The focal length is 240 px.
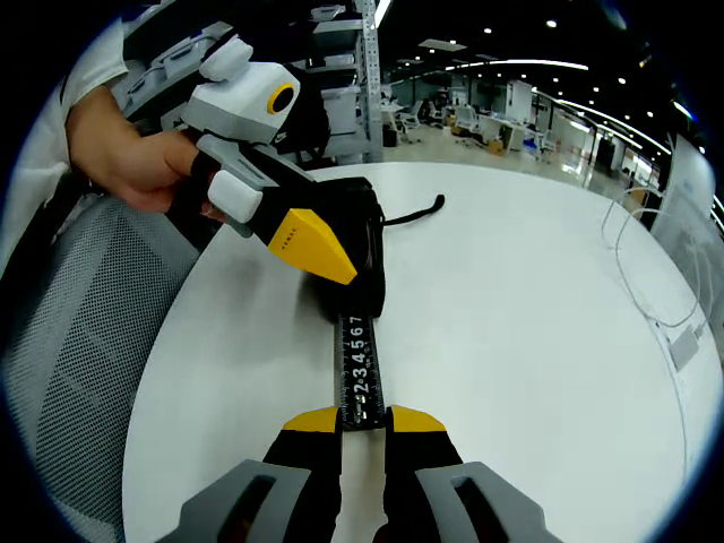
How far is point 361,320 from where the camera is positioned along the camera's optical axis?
157 mm

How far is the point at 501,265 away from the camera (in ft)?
0.69

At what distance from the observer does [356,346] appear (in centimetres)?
13.8

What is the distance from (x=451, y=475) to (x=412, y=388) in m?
0.09

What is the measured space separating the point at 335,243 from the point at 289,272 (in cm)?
11.6

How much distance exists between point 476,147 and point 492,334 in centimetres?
420.8

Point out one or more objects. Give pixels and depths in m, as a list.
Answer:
- blade [360,373]: 0.124 m

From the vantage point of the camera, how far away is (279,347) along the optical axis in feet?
0.55

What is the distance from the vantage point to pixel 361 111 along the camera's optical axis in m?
1.07

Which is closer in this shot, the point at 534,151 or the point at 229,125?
the point at 229,125

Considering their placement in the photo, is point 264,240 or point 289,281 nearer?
point 264,240

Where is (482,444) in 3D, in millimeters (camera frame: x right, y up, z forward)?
(69, -93, 107)

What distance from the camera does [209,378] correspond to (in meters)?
0.14

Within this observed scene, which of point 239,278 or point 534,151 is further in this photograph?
point 534,151

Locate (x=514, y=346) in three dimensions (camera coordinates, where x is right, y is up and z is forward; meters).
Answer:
(0.111, -0.045, 0.150)

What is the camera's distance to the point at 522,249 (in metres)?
0.23

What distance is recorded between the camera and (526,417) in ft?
0.37

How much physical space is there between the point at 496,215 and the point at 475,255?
0.11 m
